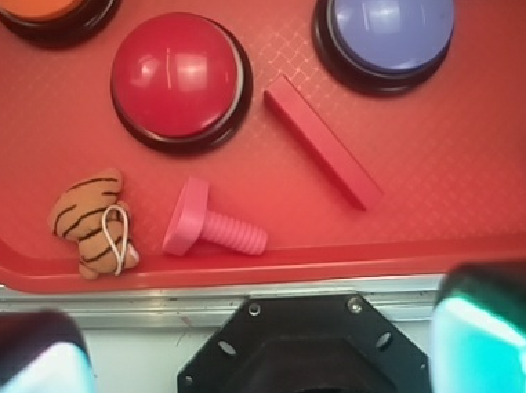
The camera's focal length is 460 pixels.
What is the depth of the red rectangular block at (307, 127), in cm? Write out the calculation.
Actual size ≈ 9.0 cm
Opposite edges: (271, 85), (375, 205)
Size in pixels = √((375 - 271)² + (205 - 85)²) = 159 px
Depth = focal length × actual size / size in pixels = 460 × 9.0 / 159 = 26.0 cm
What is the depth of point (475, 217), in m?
0.292
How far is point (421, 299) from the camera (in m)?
0.276
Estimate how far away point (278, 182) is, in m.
0.285
